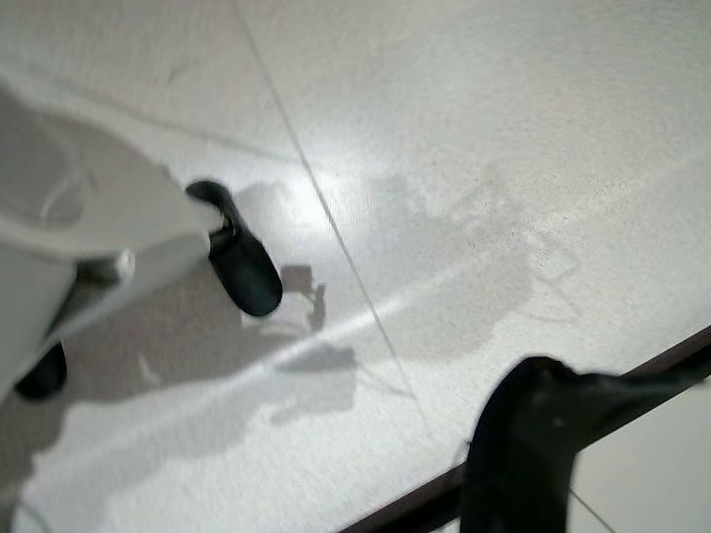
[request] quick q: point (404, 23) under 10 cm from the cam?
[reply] No
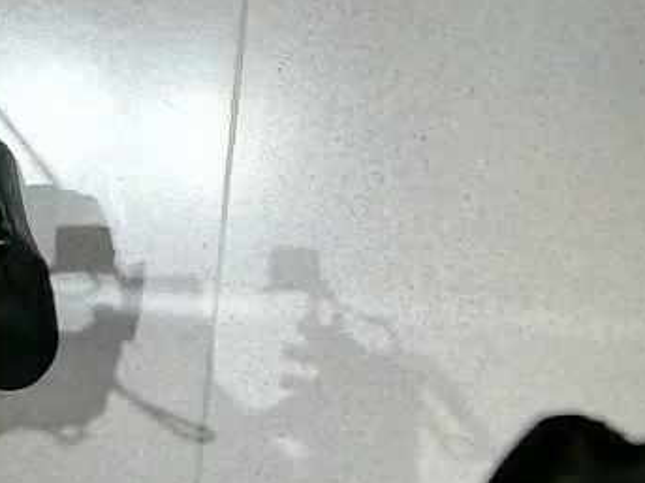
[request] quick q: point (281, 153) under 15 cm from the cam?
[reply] No
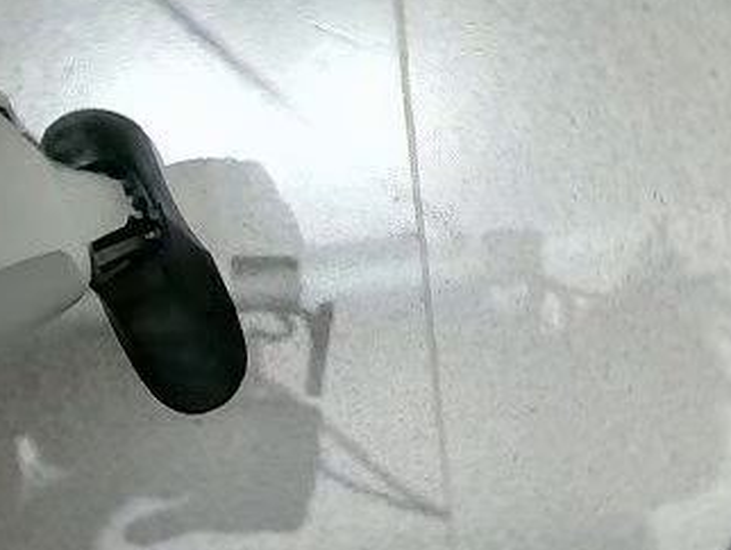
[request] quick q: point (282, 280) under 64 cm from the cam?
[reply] Yes
